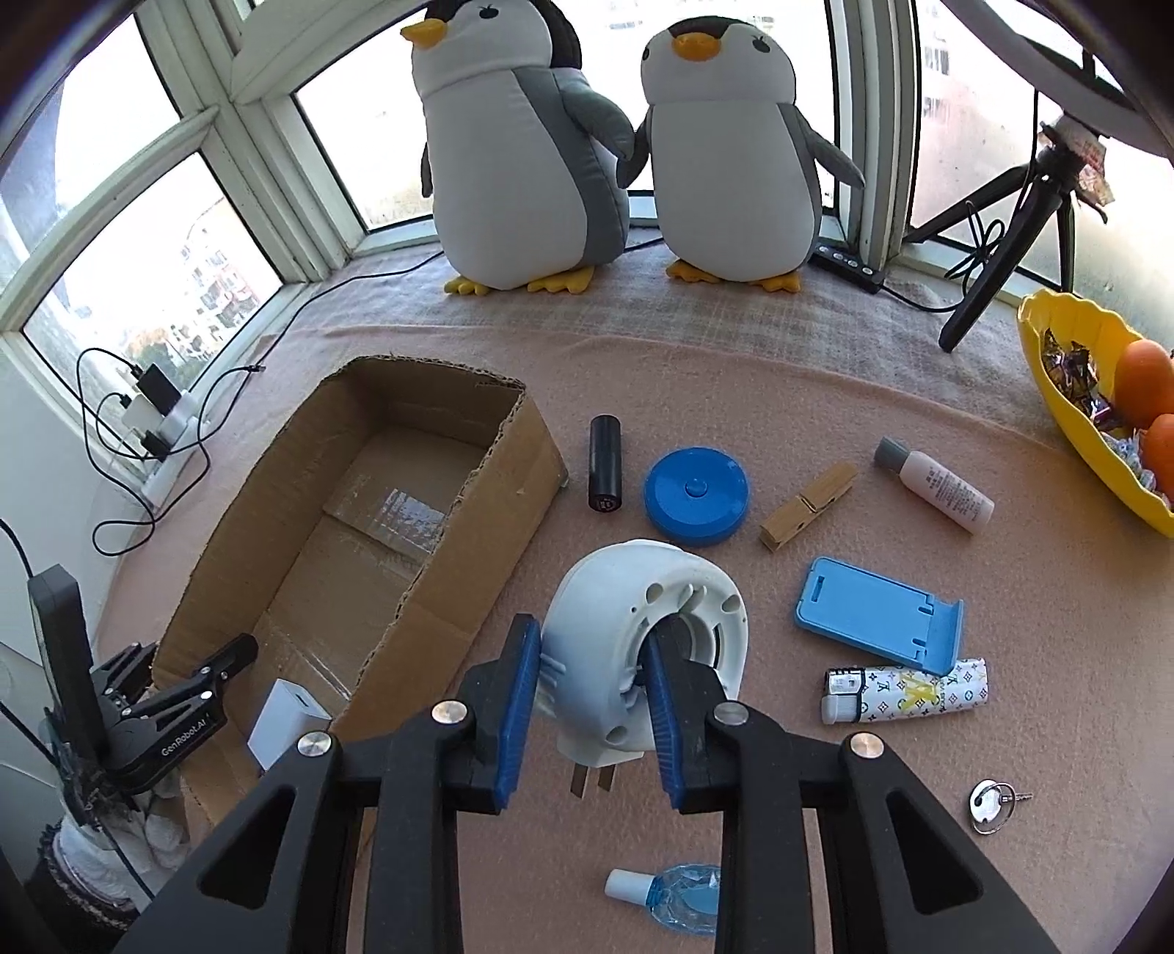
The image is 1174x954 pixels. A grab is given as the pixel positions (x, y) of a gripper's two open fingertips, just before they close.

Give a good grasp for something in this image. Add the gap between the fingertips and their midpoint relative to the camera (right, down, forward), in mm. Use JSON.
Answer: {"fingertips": [[784, 484], [834, 533]], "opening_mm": 35, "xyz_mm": [106, -1, 200]}

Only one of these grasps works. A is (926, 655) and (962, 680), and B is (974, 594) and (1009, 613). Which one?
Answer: A

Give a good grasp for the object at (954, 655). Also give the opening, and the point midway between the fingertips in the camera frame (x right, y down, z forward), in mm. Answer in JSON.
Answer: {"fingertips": [[930, 630], [974, 648]], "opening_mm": 26, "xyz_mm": [155, 55, 142]}

